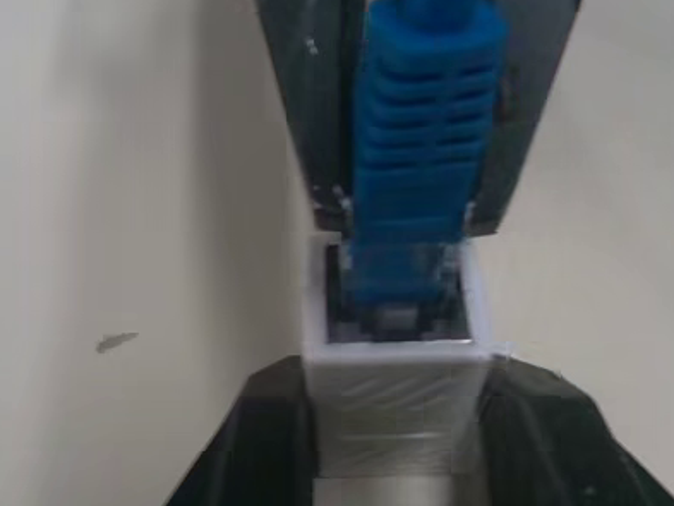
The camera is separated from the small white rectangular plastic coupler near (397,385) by 8.0 cm.
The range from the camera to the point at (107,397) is 10.2 cm.
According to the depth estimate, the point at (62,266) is 11.8 cm from the camera.
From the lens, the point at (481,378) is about 7.9 cm away.
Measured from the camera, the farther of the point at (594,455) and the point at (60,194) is the point at (60,194).
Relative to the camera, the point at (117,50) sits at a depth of 15.8 cm.
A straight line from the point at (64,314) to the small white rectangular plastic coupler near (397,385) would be 6.1 cm long.
